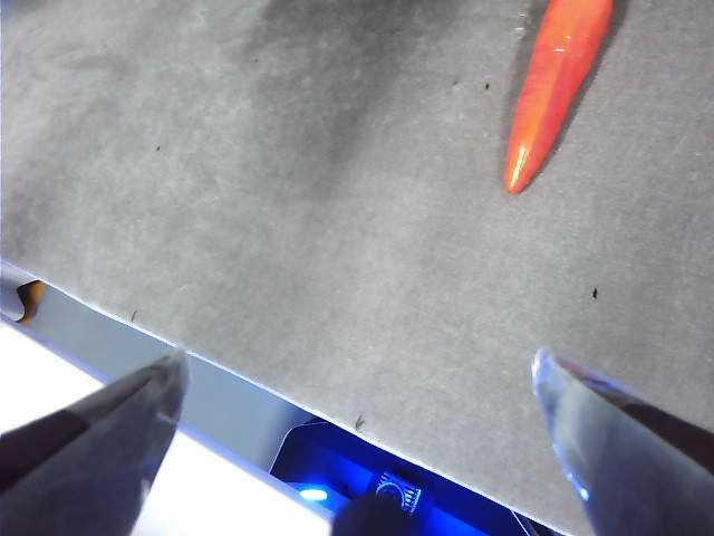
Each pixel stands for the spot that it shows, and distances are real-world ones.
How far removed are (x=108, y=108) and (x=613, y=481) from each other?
0.56 meters

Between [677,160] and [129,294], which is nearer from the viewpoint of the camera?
[677,160]

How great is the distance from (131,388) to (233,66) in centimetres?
42.2

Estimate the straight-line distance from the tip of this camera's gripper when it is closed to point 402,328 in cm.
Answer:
19.8

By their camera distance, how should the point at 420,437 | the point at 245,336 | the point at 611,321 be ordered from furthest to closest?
the point at 245,336, the point at 420,437, the point at 611,321

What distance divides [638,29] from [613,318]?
7.62 inches

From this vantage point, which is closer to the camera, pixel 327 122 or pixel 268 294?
pixel 268 294

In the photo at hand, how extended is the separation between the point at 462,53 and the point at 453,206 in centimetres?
12.3

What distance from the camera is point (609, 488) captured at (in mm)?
102

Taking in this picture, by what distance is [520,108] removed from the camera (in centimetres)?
32.0

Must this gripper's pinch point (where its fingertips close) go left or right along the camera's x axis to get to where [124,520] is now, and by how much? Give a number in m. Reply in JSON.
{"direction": "left", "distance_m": 0.049}

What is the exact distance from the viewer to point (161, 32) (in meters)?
0.52

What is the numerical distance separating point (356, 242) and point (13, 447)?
0.29 metres

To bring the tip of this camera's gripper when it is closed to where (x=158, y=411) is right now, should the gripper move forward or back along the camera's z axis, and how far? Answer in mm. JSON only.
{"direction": "back", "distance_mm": 22}

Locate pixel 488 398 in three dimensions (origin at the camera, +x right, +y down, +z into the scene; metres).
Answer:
(0.072, 0.078, 0.297)

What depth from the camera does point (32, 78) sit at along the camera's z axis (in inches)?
23.15

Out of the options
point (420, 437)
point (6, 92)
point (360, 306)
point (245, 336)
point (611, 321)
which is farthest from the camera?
point (6, 92)

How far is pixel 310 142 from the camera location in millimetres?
403

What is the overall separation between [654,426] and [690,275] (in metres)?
0.22

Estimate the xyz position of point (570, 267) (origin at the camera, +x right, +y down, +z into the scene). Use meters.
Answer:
(0.122, 0.001, 0.301)

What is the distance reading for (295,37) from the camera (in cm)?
44.6

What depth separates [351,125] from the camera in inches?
15.46

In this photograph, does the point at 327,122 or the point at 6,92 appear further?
the point at 6,92

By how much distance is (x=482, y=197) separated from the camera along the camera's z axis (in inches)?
13.21

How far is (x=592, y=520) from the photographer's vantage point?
0.358 feet

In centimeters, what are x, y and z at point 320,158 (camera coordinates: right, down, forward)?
(-3.5, -8.5, 39.5)

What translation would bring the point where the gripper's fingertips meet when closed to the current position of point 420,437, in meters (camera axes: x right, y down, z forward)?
(0.033, 0.077, 0.171)
